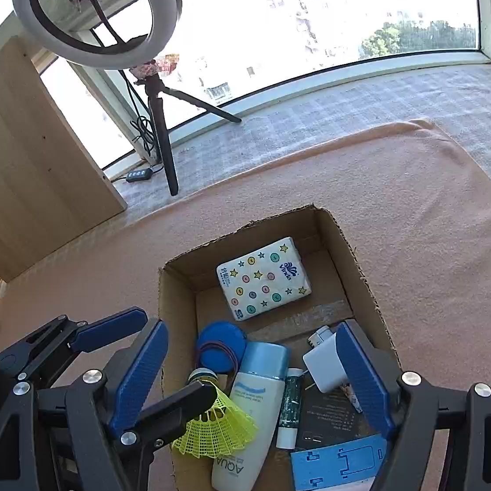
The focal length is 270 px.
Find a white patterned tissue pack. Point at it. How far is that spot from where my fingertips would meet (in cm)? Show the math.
Where the fingertips would meet: at (253, 324), depth ≈ 12.9 cm
White patterned tissue pack: at (267, 278), depth ≈ 23.5 cm
Ahead = object depth − fingertip depth = 23.5 − 12.9 = 10.6 cm
Right of the fingertips ≈ 1.3 cm
Down from the fingertips ≈ -1.2 cm
Straight-line distance = √(ahead² + right² + down²) = √(10.6² + 1.3² + (-1.2)²) = 10.7 cm
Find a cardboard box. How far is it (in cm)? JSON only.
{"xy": [192, 301], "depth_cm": 28.6}
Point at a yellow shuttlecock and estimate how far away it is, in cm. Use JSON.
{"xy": [221, 430], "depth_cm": 17.2}
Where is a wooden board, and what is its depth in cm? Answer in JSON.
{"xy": [24, 197], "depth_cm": 40.1}
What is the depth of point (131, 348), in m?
0.088
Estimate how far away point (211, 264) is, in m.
0.271
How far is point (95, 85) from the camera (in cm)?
34.5
